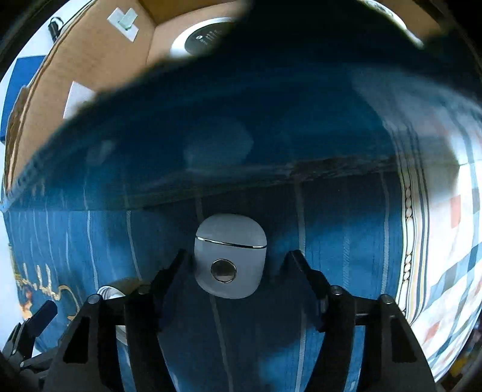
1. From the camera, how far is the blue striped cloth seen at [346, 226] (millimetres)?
113 mm
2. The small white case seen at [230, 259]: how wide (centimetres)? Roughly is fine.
4 cm
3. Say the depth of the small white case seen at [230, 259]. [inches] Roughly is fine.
4 in
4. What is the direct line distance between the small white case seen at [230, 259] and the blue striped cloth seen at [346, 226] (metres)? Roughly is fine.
0.08 m
